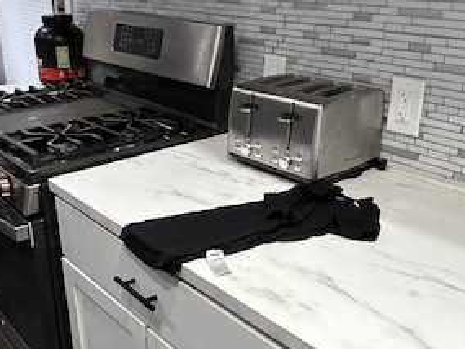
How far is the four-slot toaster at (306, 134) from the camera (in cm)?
128.5
